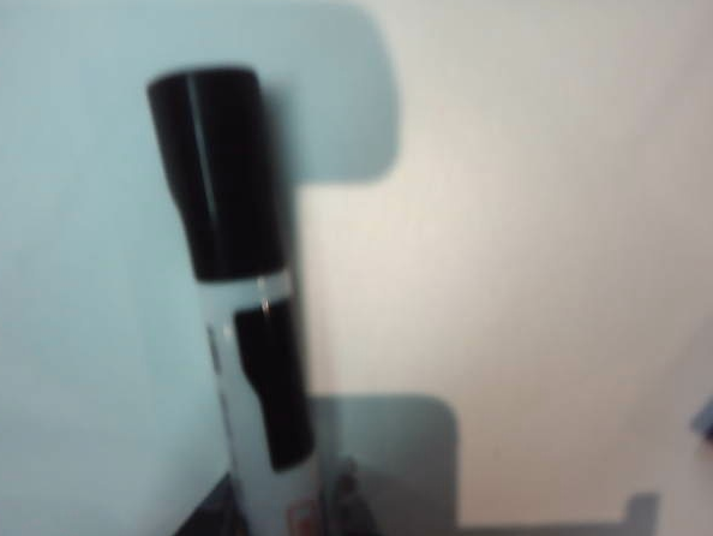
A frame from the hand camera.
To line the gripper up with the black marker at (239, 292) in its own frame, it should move 0.2 in to the left and 1.5 in up.
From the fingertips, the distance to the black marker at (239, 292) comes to 1.5 in.
